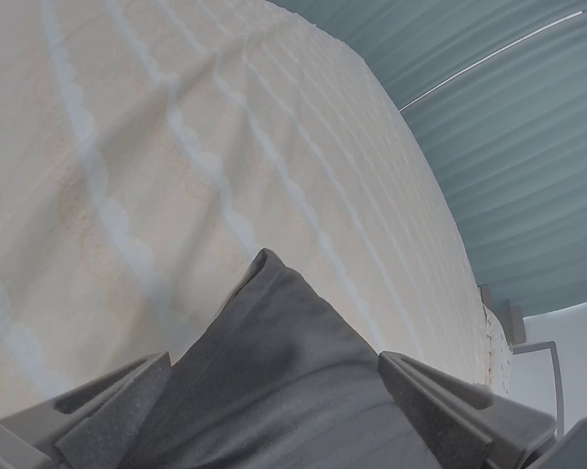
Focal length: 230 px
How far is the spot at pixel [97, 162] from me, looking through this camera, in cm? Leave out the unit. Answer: 10
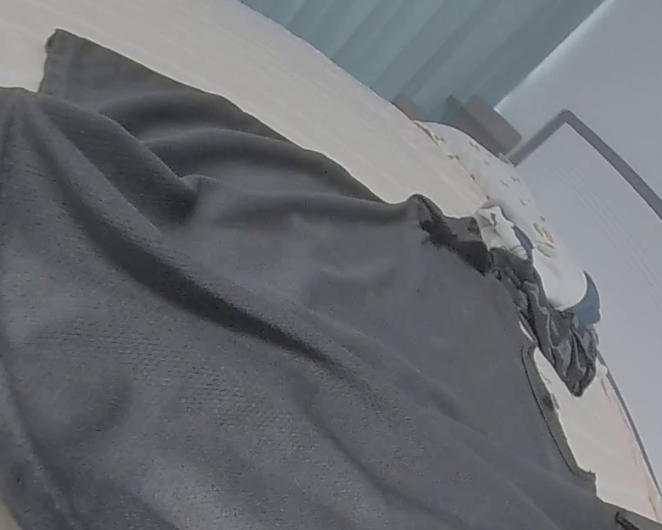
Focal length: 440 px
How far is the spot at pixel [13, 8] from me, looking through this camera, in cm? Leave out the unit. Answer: 26
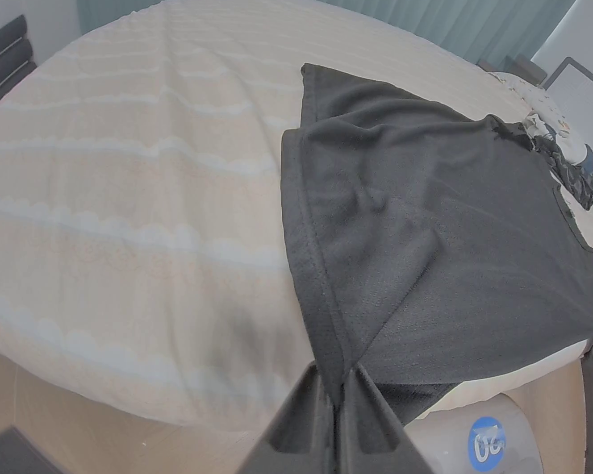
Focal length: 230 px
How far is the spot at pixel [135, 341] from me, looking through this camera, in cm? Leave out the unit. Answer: 11
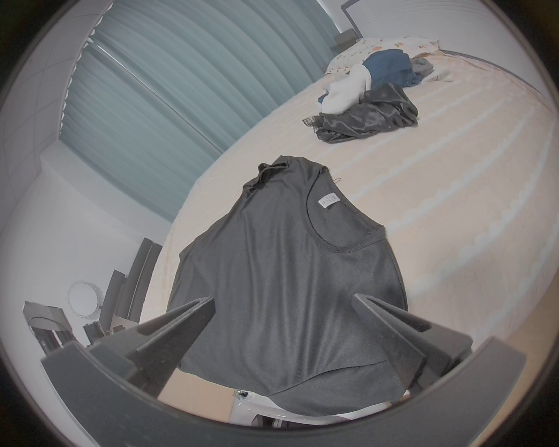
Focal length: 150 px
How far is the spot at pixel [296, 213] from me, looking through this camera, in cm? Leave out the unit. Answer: 27
